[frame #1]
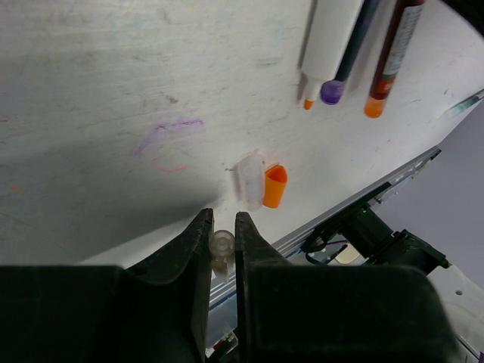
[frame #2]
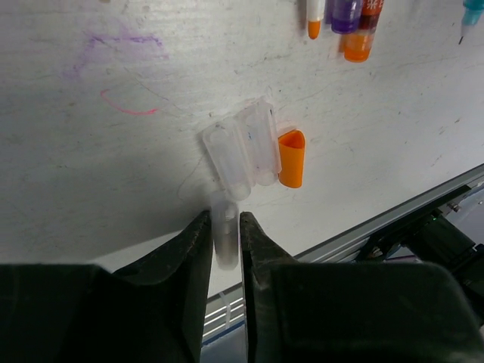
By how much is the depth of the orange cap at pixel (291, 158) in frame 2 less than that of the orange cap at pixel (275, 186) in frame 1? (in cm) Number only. 3.0
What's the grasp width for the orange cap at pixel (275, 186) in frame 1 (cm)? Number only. 1.1
